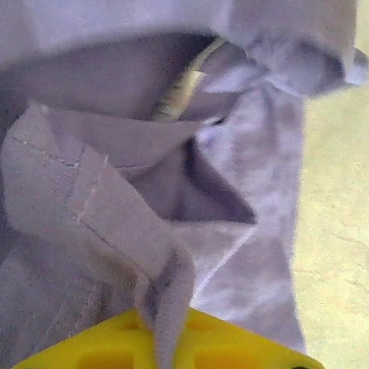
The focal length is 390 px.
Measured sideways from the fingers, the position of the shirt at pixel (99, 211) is 0.014 m left.
